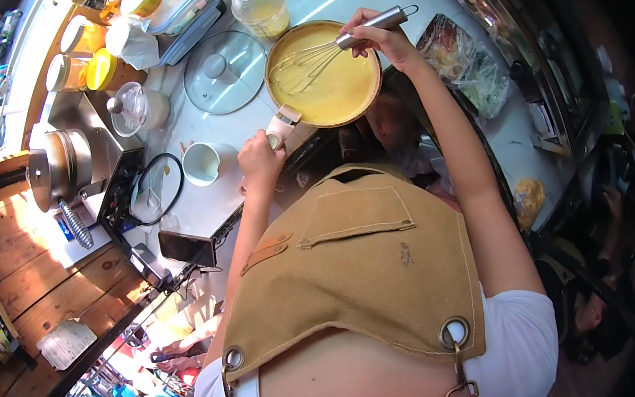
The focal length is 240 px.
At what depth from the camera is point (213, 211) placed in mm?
499

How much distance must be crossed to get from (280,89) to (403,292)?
15.66 inches

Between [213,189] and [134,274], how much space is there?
384 mm

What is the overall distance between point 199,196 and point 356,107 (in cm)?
38.6

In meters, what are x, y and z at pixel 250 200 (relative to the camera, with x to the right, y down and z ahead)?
(-0.115, 0.003, 0.396)

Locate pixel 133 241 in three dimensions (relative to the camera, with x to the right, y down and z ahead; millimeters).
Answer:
(-541, 125, 539)

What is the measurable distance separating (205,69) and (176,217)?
14.22 inches

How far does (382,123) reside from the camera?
2.659 feet

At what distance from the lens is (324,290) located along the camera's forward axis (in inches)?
6.91

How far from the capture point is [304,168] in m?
1.272

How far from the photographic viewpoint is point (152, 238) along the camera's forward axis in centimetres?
53.5

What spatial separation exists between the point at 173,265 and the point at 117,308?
21.3cm

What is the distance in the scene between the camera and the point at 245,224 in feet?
1.295

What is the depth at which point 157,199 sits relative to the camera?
0.504m

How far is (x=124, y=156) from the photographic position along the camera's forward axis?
39.9 centimetres

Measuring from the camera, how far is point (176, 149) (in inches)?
18.58

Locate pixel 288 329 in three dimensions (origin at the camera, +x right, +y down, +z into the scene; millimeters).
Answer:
(-22, 105, 168)
